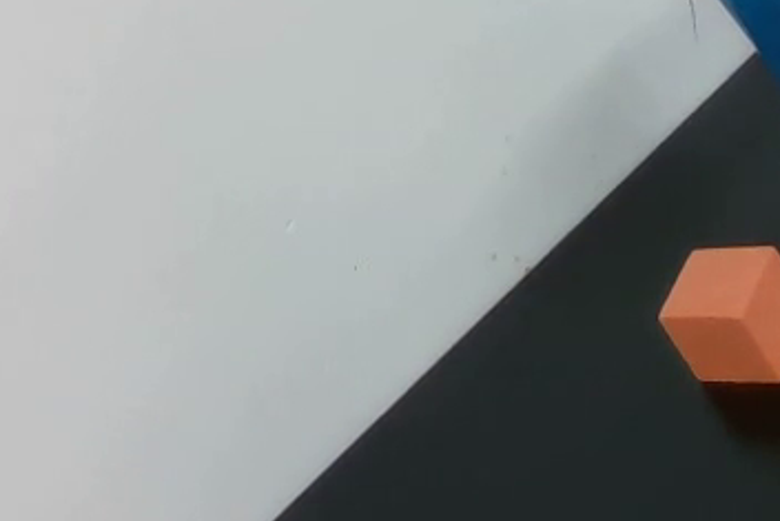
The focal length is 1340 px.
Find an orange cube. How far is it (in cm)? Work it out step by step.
Position in the image: (739, 313)
Endpoints: (735, 247), (735, 384)
Apparent size = 384 − 247 = 137 px
Actual size ≈ 5.3 cm
Distance from the camera = focal length × actual size ÷ apparent size = 1340 × 5.3 ÷ 137 = 51.8 cm
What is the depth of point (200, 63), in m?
0.563
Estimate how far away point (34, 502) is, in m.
0.557
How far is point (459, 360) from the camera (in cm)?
64.4
